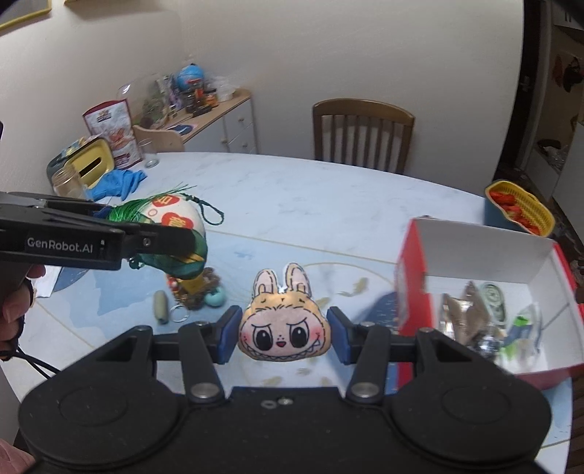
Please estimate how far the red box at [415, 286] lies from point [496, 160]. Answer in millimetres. 1286 millimetres or so.
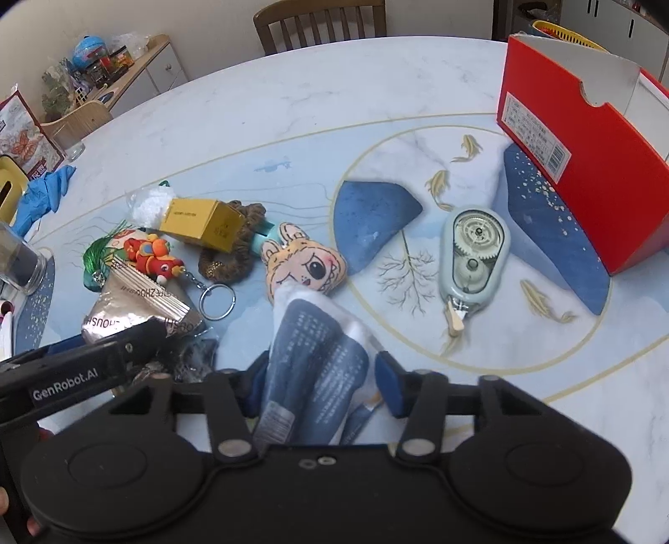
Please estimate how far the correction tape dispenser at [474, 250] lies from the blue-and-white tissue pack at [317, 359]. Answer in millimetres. 136 millimetres or so.
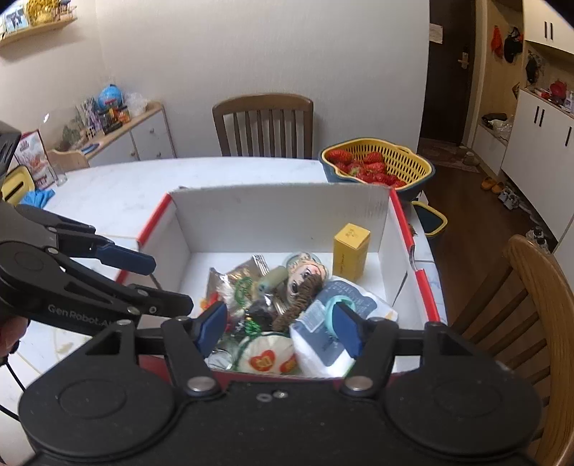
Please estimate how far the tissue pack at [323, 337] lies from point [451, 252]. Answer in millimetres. 1473 millimetres or so.
